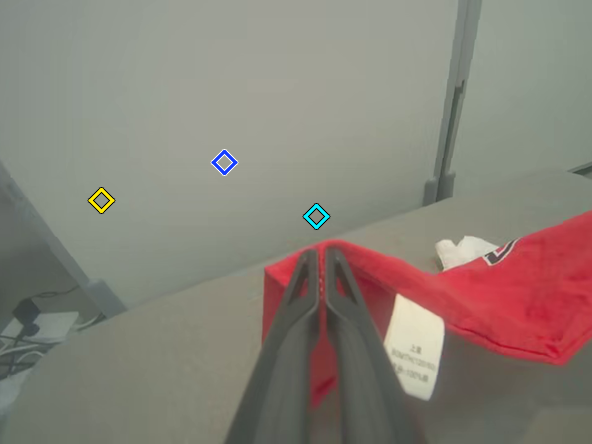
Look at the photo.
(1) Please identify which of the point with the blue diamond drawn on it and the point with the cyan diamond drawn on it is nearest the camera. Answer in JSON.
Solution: {"estimate": "point with the blue diamond drawn on it"}
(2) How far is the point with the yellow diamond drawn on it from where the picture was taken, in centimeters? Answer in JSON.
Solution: {"estimate_cm": 62.4}
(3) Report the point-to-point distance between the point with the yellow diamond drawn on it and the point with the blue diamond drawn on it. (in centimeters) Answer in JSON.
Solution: {"estimate_cm": 24.4}
